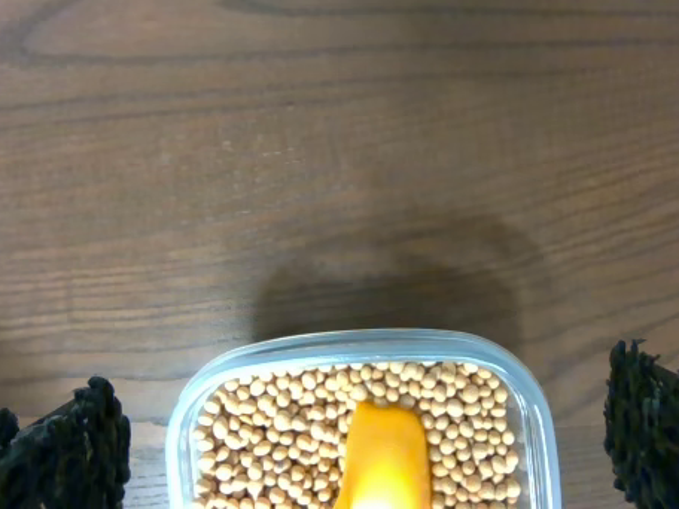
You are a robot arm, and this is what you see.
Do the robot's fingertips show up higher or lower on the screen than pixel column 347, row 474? Higher.
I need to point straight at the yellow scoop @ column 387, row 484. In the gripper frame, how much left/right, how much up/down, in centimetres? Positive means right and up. 1.5, -9.2
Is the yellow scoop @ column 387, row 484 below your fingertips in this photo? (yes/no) Yes.
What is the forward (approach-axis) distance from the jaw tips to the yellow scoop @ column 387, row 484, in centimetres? 5.7
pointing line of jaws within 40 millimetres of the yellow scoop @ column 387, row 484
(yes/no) No.
